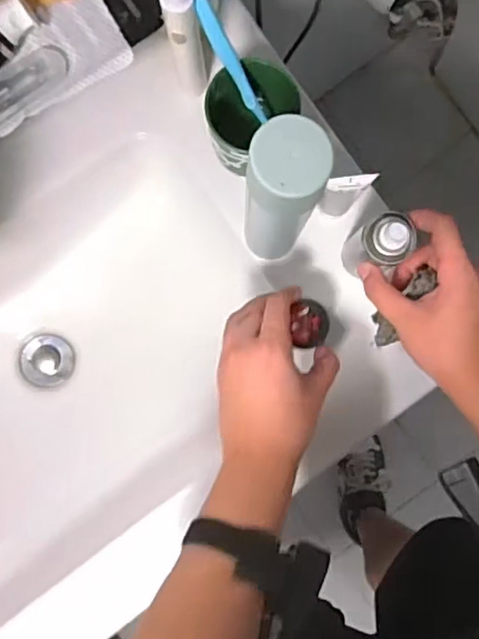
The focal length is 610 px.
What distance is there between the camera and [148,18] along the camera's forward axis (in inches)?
19.06

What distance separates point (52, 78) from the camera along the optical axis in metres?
0.486

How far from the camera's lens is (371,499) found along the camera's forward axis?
1.288 meters

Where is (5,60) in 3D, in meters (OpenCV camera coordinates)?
(-0.176, -0.196, 0.480)

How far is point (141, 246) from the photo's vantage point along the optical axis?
73.6 centimetres

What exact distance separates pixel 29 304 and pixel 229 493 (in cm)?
40.1

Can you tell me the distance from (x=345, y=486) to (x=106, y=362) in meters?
0.740

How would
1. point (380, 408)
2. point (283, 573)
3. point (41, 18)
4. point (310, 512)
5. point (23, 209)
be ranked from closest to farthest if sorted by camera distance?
point (283, 573)
point (41, 18)
point (380, 408)
point (23, 209)
point (310, 512)

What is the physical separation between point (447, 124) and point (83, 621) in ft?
4.083

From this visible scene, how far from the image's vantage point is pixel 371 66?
53.97 inches

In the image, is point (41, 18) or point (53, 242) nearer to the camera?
point (41, 18)

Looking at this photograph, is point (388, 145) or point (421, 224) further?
point (388, 145)

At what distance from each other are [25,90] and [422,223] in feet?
1.080

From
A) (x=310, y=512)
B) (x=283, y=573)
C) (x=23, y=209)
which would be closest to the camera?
(x=283, y=573)

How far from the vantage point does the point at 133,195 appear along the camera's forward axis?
70.8cm

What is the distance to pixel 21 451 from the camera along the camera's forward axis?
73.8cm

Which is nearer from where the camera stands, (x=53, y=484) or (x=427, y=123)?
(x=53, y=484)

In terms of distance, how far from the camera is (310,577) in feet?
1.470

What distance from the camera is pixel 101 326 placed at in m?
0.757

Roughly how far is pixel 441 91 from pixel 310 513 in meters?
1.008

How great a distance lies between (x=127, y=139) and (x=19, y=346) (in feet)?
0.904

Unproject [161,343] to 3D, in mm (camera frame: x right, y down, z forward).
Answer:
(-93, 29, 757)

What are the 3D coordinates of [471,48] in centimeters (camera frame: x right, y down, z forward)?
(45.1, -52.5, 114.8)
